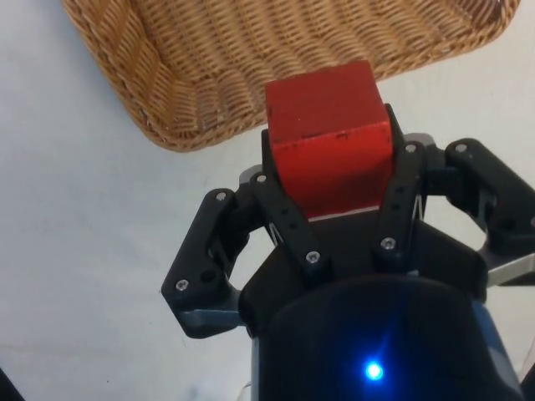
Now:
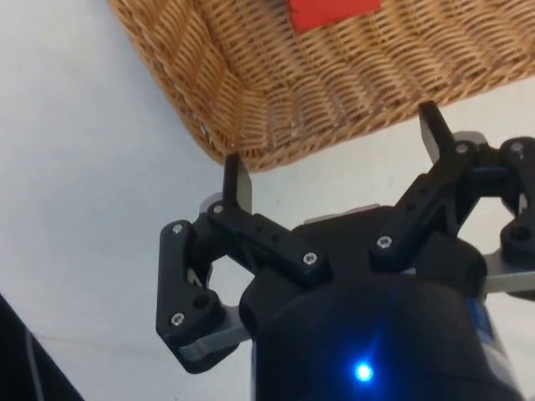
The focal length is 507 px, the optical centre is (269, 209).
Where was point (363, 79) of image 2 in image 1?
[276, 73]
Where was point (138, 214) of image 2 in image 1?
[74, 194]
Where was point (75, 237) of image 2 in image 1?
[11, 218]
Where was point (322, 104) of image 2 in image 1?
[243, 93]
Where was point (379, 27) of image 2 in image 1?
[288, 30]
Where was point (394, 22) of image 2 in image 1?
[300, 26]
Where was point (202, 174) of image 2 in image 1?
[136, 156]
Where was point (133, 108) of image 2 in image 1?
[72, 95]
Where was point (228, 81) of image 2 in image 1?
[161, 72]
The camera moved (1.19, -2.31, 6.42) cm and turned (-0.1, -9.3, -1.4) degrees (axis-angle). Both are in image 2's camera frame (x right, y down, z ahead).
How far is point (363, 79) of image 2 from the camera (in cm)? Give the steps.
Same point in image 1: (276, 73)
Lens distortion: small
Without the rotation = (276, 73) rotated by (0.1, 9.3, 1.4) degrees = (363, 71)
Shift in y = 71 - 79 = -8 px, too small to triangulate
Estimated depth ≈ 34.1 cm
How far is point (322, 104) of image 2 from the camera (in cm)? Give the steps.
Same point in image 1: (243, 93)
Lens distortion: small
Without the rotation = (243, 93) rotated by (0.1, 9.3, 1.4) degrees = (328, 92)
Shift in y = 92 - 104 = -12 px
Pixels from centre = 92 - 209 = -117 px
Depth = (focal length × move down - pixels from centre × move ahead) / shift = (507 × (-2.31) - (-117) × 6.42) / (-12) = (-1171.17 - (-751.14)) / (-12) = -420.03 / (-12) = 35.0 cm
